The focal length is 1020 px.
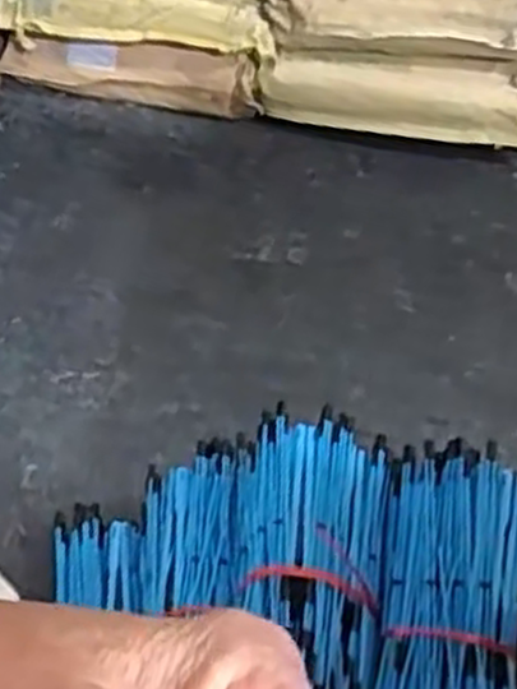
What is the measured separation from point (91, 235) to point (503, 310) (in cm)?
56.4

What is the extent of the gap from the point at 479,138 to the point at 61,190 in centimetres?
61.9

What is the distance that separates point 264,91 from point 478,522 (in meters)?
0.878

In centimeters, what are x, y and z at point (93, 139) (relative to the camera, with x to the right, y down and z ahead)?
(-25.2, -31.4, 153.3)

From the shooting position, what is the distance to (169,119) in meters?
1.542

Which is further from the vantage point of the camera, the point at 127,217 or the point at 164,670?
the point at 127,217

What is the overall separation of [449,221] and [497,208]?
75 millimetres

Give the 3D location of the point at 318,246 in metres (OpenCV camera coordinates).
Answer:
(0.083, -0.137, 1.414)

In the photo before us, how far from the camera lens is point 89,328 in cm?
130.3

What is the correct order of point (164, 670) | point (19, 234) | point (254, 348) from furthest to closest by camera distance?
point (19, 234), point (254, 348), point (164, 670)

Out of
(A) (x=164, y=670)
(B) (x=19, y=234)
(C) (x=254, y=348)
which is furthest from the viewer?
(B) (x=19, y=234)

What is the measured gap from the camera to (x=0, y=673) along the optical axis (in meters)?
0.181

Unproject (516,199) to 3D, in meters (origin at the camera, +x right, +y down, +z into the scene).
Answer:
(0.375, -0.213, 1.494)

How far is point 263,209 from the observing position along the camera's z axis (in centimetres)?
144.4

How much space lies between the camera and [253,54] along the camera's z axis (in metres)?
1.481

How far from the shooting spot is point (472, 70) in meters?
1.457

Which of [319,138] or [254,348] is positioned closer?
[254,348]

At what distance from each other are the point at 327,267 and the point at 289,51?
0.332m

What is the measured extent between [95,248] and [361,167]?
1.368 feet

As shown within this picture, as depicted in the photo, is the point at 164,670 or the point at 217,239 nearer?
the point at 164,670

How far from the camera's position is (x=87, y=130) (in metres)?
1.543

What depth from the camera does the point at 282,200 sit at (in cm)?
146.0

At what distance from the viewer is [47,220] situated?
142.5 centimetres
